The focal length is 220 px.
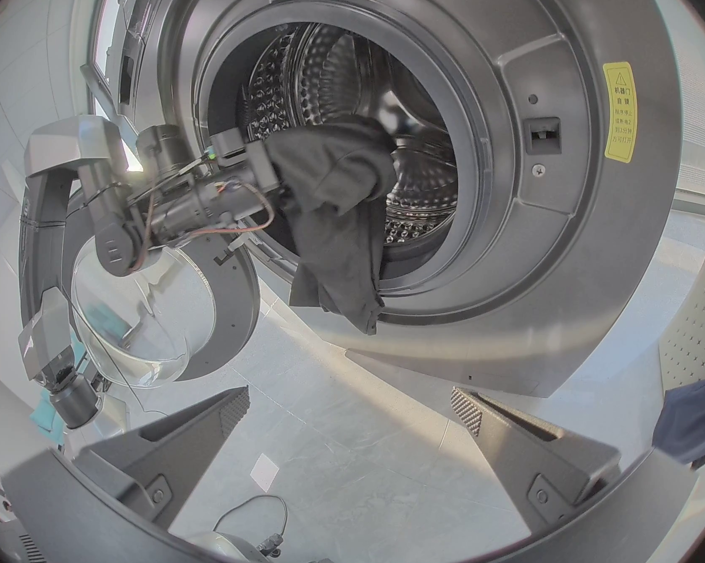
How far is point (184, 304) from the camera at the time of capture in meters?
0.30

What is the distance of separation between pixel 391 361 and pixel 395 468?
0.24m

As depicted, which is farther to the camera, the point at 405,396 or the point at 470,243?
the point at 405,396

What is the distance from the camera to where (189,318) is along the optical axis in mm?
312

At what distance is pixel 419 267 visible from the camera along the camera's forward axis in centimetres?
22.7

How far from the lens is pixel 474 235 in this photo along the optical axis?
0.15 meters

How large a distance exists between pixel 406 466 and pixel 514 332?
35.3 centimetres

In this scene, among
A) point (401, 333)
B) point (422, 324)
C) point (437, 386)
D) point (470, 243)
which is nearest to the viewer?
point (470, 243)

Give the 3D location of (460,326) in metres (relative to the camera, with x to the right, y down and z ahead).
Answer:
(0.133, 0.055, 0.250)

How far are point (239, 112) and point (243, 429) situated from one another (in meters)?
0.79

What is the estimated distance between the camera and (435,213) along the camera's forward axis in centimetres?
32.5

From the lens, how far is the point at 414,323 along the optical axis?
298mm

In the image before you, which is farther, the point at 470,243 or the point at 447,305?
the point at 447,305

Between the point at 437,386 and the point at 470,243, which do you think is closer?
the point at 470,243

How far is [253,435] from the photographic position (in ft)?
1.74

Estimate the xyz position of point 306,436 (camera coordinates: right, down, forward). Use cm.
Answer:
(-11.6, 39.9, 47.8)

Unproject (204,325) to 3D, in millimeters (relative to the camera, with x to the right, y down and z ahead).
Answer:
(-275, 83, 351)

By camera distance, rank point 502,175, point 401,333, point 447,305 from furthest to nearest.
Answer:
point 401,333 → point 447,305 → point 502,175

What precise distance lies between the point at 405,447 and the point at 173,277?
535 mm

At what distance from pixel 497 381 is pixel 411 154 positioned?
462 millimetres

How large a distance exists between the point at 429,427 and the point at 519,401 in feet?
0.62

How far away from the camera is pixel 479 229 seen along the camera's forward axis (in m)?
0.15

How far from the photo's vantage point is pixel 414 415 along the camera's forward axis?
16.51 inches
